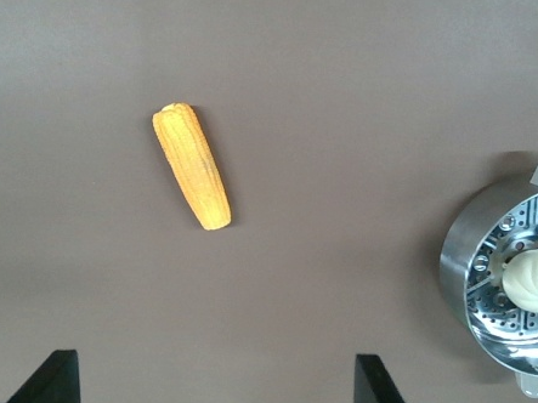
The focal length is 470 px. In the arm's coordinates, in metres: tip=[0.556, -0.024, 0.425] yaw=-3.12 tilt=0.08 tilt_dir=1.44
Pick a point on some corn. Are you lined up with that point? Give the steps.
Corn: pixel (177, 128)
Where the gripper would land: (243, 176)
Gap right in the picture ≈ -0.072 m
Gap up in the picture ≈ 0.063 m
Picture right, in the arm's axes = (cos(yaw), sin(yaw)) = (cos(-3.12), sin(-3.12)) = (-1.000, -0.022)
Picture up, in the arm's axes = (-sin(yaw), cos(yaw)) = (0.022, -1.000)
Move = gap right × picture right + gap up × picture up = -0.072 × (-1.000, -0.022) + 0.063 × (0.022, -1.000) = (0.073, -0.061) m
Target = tip + move = (0.556, -0.024) + (0.073, -0.061) = (0.629, -0.085) m
Distance to move = √(0.073² + (-0.061)²) = 0.095 m
Lined up (within 0.02 m)? 0.095 ≥ 0.02, so no
